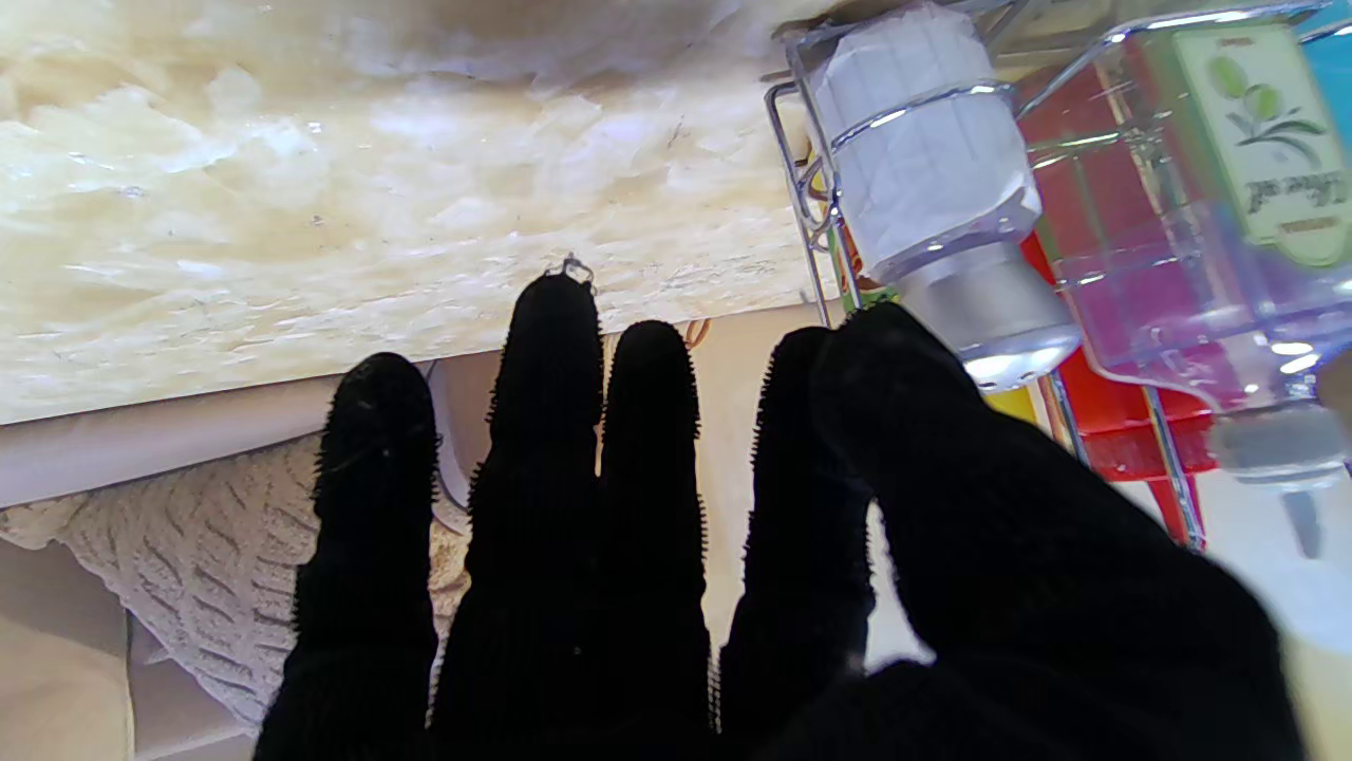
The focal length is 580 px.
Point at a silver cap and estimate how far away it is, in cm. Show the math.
Position in the image: (978, 297)
Endpoints: (944, 255), (1042, 375)
Size in the image = sqrt((1042 - 944)^2 + (375 - 255)^2) = 155 px
True size: about 3.4 cm
Depth = focal length * true size / size in the image = 580 * 3.4 / 155 = 12.7 cm
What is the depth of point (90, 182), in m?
0.14
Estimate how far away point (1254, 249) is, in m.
0.11
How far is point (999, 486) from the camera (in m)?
0.06
